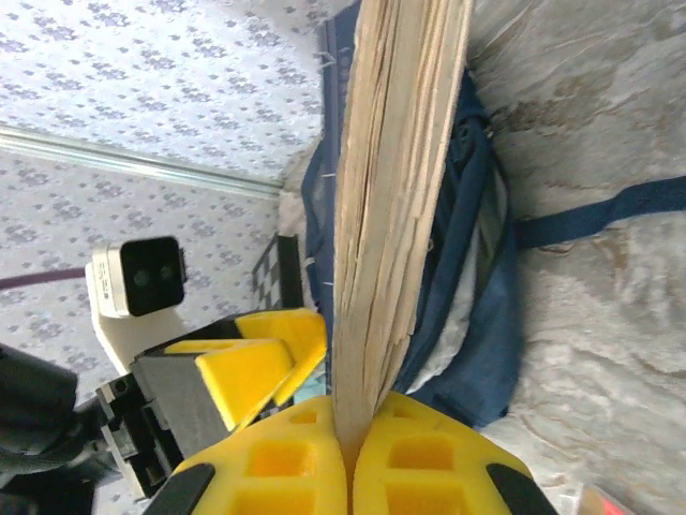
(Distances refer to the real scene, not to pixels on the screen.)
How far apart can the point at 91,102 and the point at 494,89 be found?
67.4cm

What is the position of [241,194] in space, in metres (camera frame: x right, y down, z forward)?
(-0.245, -0.151, 0.997)

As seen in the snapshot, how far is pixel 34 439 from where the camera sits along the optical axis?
0.744 ft

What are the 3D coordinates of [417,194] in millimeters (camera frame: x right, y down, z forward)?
(13, -11, 72)

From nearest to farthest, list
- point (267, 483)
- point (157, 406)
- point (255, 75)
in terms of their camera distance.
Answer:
point (267, 483)
point (157, 406)
point (255, 75)

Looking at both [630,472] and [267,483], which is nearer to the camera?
[267,483]

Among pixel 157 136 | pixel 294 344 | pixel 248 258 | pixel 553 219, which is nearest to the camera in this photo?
pixel 294 344

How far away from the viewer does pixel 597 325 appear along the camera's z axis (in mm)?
289

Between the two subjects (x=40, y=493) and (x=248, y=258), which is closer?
(x=40, y=493)

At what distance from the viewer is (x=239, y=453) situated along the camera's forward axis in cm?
6.6

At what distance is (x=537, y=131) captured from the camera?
0.35m

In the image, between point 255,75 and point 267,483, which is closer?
point 267,483

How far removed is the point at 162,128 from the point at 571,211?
0.74 meters

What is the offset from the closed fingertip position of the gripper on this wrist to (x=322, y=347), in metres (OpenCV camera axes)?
(-0.013, 0.013, 0.135)

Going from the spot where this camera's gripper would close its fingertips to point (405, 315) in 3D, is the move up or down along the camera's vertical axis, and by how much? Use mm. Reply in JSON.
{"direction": "up", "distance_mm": 25}

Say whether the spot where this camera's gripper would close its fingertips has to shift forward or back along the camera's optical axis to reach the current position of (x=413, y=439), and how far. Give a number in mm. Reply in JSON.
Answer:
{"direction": "back", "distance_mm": 22}

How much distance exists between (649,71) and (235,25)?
502 mm

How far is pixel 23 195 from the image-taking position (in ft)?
2.56

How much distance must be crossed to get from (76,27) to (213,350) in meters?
0.61

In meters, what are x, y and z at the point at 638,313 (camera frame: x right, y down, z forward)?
(0.189, 0.036, 0.266)

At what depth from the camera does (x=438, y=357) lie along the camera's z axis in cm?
32.4

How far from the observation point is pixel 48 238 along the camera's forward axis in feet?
2.57

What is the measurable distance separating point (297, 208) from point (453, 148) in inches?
21.55

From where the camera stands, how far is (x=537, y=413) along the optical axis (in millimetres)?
323

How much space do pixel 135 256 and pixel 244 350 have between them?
9.1cm

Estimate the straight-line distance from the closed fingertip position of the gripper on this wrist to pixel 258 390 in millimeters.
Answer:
97

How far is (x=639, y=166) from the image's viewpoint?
276 mm
